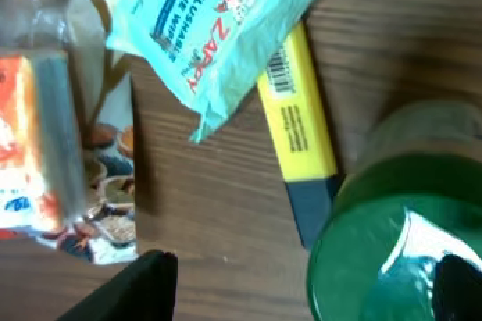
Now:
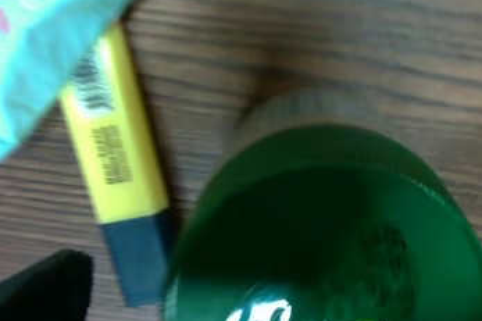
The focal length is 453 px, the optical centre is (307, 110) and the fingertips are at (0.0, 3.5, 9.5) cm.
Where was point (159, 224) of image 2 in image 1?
[328, 187]
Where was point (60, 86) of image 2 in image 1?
[258, 74]
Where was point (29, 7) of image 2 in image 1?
[239, 18]
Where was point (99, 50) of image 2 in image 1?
[286, 44]
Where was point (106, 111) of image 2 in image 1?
[290, 94]
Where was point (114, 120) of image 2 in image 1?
[296, 101]
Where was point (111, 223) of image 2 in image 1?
[292, 182]
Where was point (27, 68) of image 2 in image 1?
[236, 63]
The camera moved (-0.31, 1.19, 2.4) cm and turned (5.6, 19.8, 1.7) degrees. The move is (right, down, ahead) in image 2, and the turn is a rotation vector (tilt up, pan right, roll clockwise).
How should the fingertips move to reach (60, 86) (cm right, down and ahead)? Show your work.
Match in image 1: (258, 74)
Lens distortion: small
With the camera's turn undone = (258, 74) rotated by (-5.6, -19.8, -1.7) degrees = (86, 121)
Shift in y = 121 - 86 = 35 px
Pixels from centre = 121 - 110 = 11 px
Depth = (focal length × move down - pixels from centre × move ahead) / shift = (453 × 1.19 - 11 × 2.4) / 35 = (539.07 - 26.4) / 35 = 512.67 / 35 = 14.6 cm
Right of the camera = (x - centre x) × depth / focal length = (60 - 307) × 14.6 / 453 = -8.0 cm
Down from the camera = (y - centre y) × depth / focal length = (86 - 110) × 14.6 / 453 = -0.8 cm
Offset = (right, down, depth) - fingertips = (-8.0, -0.8, 14.6) - (0.0, 3.5, 9.5) = (-8.0, -4.3, 5.1) cm
Would closing now pinch that exact spot? no
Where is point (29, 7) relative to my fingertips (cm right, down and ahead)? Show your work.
Match in image 1: (239, 18)
Lens distortion: small
With the camera's turn undone = (239, 18) rotated by (-5.6, -19.8, -1.7) degrees = (63, 60)
Shift in y = 60 - 7 = 53 px
Pixels from centre = 60 - 110 = -50 px
Depth = (focal length × move down - pixels from centre × move ahead) / shift = (453 × 1.19 - (-50) × 2.4) / 53 = (539.07 - (-120)) / 53 = 659.07 / 53 = 12.4 cm
Right of the camera = (x - centre x) × depth / focal length = (29 - 307) × 12.4 / 453 = -7.6 cm
Down from the camera = (y - centre y) × depth / focal length = (7 - 110) × 12.4 / 453 = -2.8 cm
Offset = (right, down, depth) - fingertips = (-7.6, -2.8, 12.4) - (0.0, 3.5, 9.5) = (-7.6, -6.3, 2.9) cm
Would closing now pinch that exact spot? no
